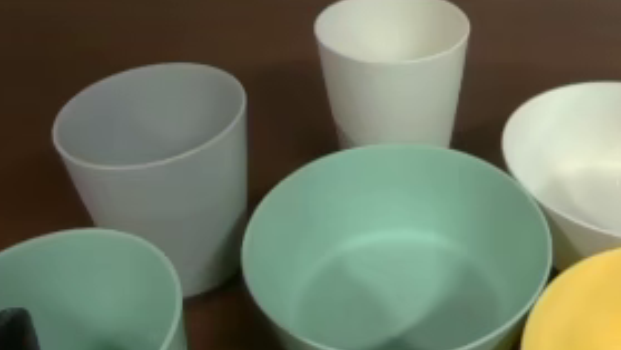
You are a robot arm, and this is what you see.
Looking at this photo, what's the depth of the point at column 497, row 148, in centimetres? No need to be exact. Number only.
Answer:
40
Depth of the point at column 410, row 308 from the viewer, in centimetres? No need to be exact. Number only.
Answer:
31
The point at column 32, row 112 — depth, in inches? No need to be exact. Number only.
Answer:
19
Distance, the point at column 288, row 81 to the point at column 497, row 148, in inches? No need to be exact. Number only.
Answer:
6
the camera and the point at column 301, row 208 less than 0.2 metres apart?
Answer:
no
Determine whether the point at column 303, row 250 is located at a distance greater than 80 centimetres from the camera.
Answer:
no
